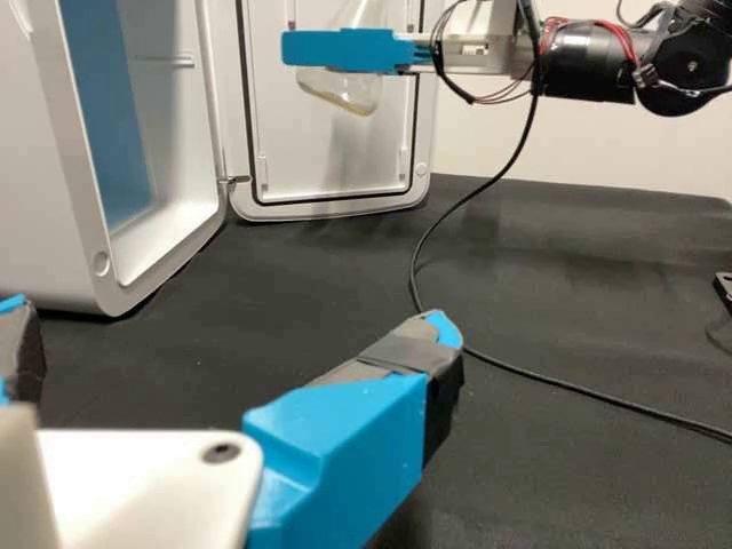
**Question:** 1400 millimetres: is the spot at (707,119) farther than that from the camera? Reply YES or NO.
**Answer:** NO.

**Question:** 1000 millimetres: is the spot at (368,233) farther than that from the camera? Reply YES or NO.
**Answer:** NO.

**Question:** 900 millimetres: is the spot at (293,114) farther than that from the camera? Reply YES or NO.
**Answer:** NO.

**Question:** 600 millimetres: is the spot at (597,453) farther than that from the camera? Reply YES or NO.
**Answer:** NO.

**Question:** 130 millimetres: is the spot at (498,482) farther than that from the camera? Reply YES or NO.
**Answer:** YES.

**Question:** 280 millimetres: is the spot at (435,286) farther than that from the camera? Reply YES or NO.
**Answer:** YES.

